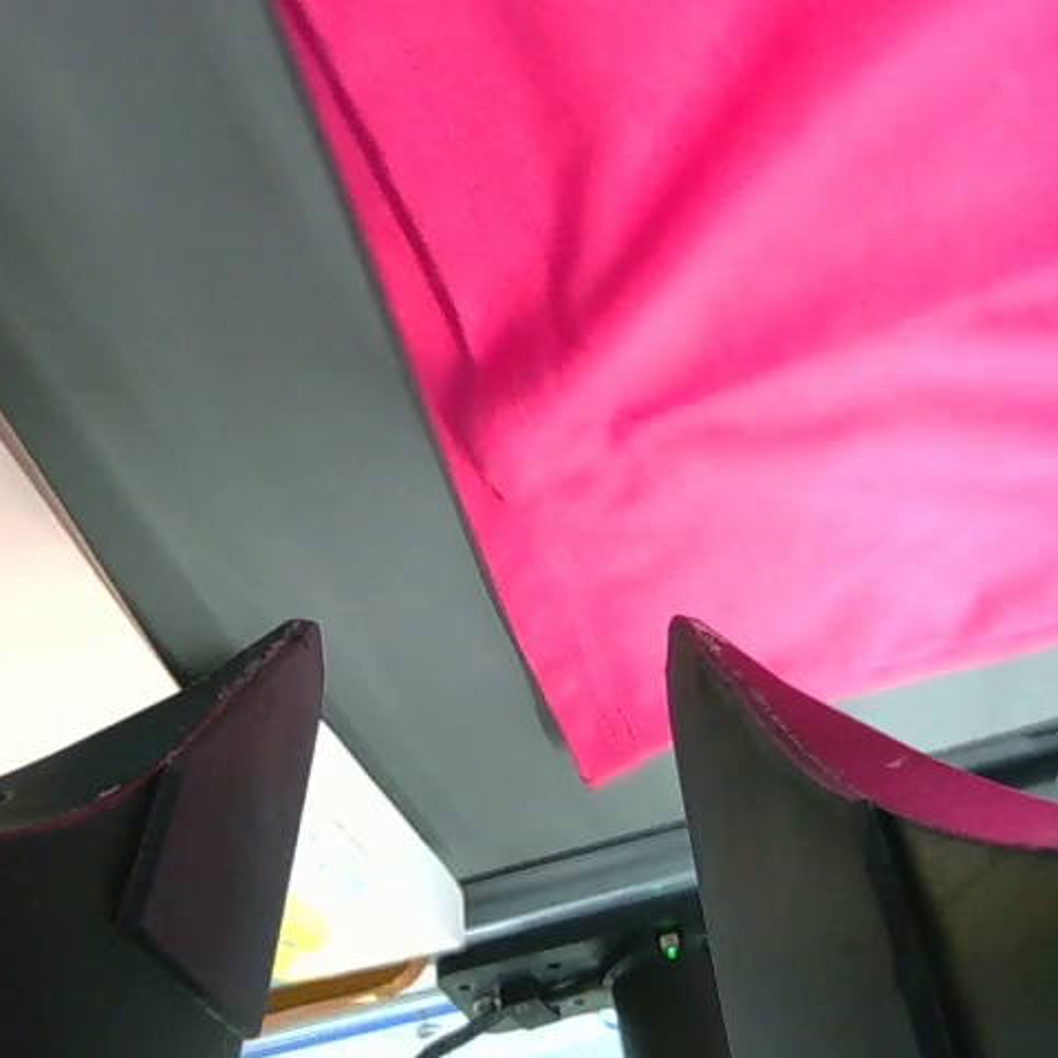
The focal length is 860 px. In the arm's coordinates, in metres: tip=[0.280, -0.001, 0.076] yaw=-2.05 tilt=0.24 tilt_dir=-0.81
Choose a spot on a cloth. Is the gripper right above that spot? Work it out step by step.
Cloth: pixel (785, 296)
Going straight down, the gripper lands at: (472, 460)
Gap right in the image: about 0.067 m
Gap up in the image: about 0.035 m
Image right, in the arm's axes = (cos(yaw), sin(yaw)) = (cos(-2.05), sin(-2.05)) = (-0.461, -0.887)
Image up, in the arm's axes = (-sin(yaw), cos(yaw)) = (0.887, -0.461)
Move = gap right * image right + gap up * image up = 0.067 * (-0.461, -0.887) + 0.035 * (0.887, -0.461) = (0.000, -0.076) m
New position = tip + move = (0.280, -0.001) + (0.000, -0.076) = (0.280, -0.077) m
Length of the move = sqrt(0.000^2 + (-0.076)^2) = 0.076 m
Lined up (within 0.02 m)? 0.076 >= 0.02, so no
